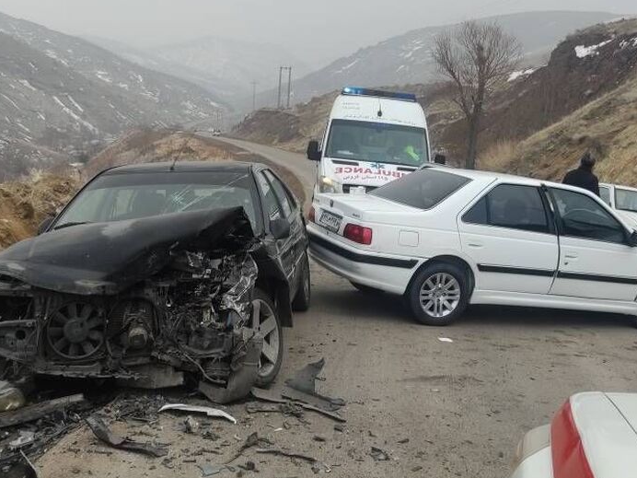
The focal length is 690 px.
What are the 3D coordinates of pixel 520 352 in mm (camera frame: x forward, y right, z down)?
(6573, 1867, 1052)

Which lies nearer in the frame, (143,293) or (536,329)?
(143,293)

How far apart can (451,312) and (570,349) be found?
1155 millimetres

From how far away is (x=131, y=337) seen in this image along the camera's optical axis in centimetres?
409

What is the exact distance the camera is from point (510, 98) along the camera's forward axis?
48.1 m

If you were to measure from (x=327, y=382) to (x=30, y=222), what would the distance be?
718cm

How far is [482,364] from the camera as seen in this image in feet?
19.9

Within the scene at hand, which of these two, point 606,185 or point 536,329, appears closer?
point 536,329

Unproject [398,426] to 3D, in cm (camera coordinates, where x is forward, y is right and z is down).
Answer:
(451, 51, 121)

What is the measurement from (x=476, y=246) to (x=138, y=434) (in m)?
4.23

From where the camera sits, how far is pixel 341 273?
288 inches

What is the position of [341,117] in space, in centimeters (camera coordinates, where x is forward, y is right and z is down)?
(1326, 42, -232)

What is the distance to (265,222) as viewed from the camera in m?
5.56

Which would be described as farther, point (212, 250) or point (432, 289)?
point (432, 289)

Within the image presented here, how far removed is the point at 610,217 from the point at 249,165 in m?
3.98

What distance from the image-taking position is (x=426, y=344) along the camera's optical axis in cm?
651

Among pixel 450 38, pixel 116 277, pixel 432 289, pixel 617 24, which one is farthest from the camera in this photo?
pixel 617 24

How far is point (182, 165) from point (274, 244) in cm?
133

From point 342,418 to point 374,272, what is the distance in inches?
103

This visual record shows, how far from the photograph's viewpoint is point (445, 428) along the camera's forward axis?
458cm

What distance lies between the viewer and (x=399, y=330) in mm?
6959

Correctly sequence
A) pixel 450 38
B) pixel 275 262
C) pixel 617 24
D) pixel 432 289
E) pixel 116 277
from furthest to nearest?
pixel 617 24 → pixel 450 38 → pixel 432 289 → pixel 275 262 → pixel 116 277

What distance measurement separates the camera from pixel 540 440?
2.60 m
